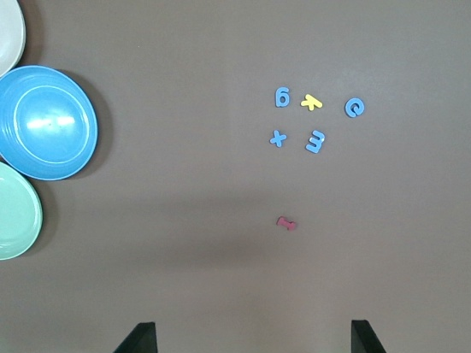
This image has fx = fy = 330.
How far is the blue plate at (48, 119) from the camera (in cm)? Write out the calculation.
True size ≈ 19.6 cm
Edge pixels: (48, 67), (48, 179)
Apparent size = 179 - 67 = 112 px
Depth = focal length × true size / apparent size = 330 × 19.6 / 112 = 57.8 cm
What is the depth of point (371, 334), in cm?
13.1
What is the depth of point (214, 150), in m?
0.61
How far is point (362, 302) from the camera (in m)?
0.66
